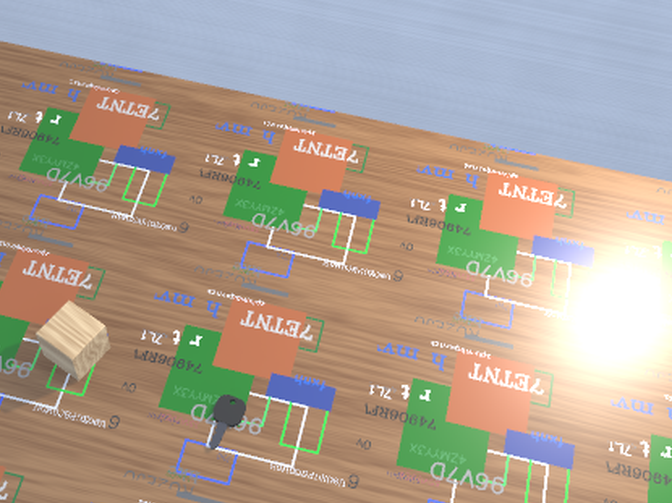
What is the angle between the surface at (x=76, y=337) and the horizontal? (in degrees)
1°.
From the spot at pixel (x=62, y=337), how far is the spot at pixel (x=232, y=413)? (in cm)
12.2 cm.
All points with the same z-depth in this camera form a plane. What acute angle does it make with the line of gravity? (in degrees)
56°.
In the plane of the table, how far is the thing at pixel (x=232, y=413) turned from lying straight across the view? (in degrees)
70°.
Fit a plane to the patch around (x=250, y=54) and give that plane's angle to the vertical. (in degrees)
0°.
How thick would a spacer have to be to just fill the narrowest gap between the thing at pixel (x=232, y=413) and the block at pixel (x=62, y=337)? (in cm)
8.4 cm.
